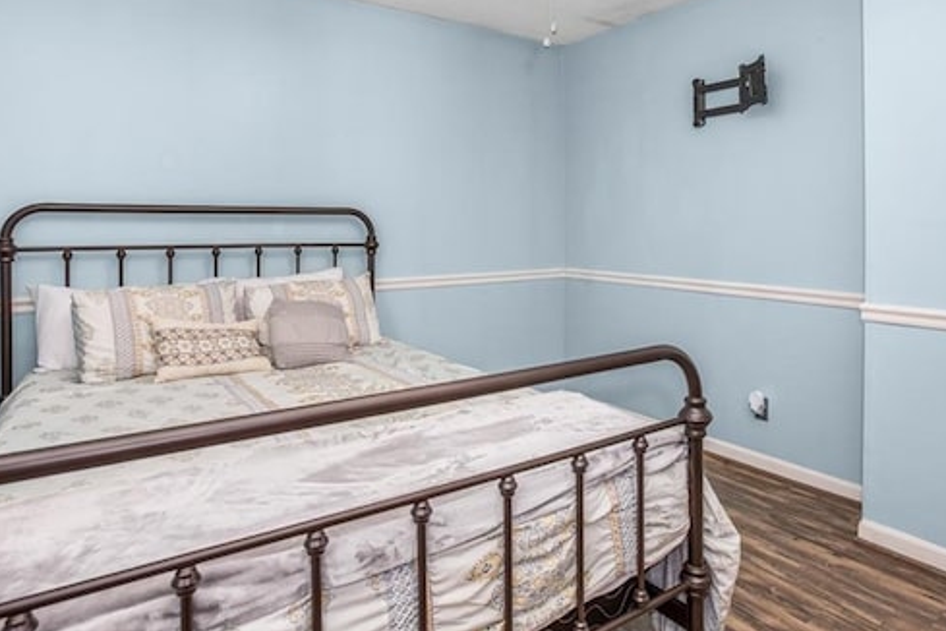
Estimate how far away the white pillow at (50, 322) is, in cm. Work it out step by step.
Opposite edges: (52, 285), (55, 371)
Actual size ≈ 34.7 cm
Size in pixels = √((55 - 52)² + (371 - 285)²) = 86 px
Focal length ≈ 620 px
Depth = focal length · actual size / size in pixels = 620 · 34.7 / 86 = 250.2 cm
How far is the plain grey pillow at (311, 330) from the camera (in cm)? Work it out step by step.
Opposite edges: (262, 334), (349, 334)
Actual size ≈ 36.7 cm
Size in pixels = 349 - 262 = 87 px
Depth = focal length · actual size / size in pixels = 620 · 36.7 / 87 = 261.5 cm
